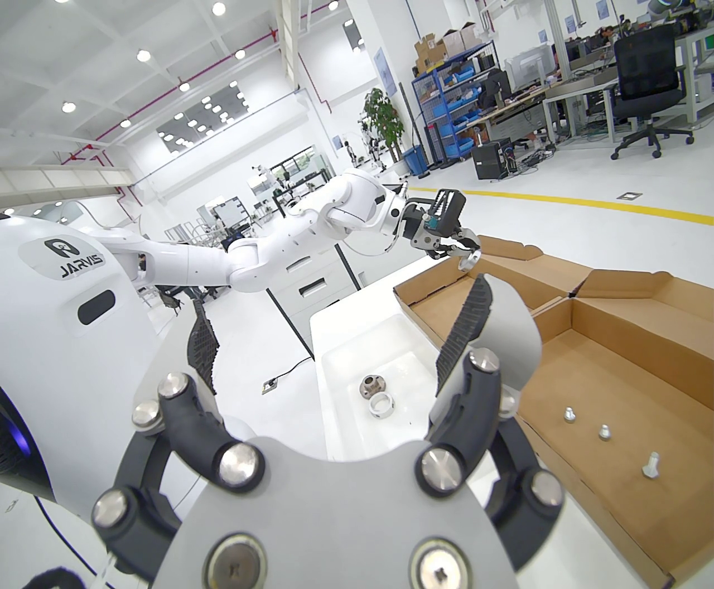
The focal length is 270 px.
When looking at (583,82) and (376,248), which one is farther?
(583,82)

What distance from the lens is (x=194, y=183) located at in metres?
6.25

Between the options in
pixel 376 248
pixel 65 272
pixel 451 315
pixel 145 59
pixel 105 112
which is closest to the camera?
pixel 65 272

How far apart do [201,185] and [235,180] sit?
0.78 m

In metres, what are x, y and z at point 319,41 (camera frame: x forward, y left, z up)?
(5.724, 0.536, 5.416)

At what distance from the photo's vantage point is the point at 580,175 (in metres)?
2.45

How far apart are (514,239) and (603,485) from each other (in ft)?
7.30

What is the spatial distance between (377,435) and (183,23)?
651.0 centimetres

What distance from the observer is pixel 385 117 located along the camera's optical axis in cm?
478.9

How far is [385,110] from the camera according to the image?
4740 millimetres

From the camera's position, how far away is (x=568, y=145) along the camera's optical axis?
322.4 centimetres

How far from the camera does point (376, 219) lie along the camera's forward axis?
1.623ft

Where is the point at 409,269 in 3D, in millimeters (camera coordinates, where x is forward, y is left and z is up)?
(932, -223, 53)

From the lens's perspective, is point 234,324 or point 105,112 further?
point 105,112

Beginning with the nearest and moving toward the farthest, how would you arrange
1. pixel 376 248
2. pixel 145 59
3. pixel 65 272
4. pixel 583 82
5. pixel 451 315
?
pixel 65 272 → pixel 451 315 → pixel 376 248 → pixel 583 82 → pixel 145 59

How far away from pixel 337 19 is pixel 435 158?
3949 mm

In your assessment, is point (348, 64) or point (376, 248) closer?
point (376, 248)

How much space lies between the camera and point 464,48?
406.9cm

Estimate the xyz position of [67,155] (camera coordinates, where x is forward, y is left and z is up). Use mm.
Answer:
(5421, 5925, 2787)

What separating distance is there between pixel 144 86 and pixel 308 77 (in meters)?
3.35

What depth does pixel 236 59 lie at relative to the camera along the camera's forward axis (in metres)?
5.66

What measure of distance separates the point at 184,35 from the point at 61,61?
195.0cm

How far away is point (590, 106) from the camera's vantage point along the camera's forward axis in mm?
3261
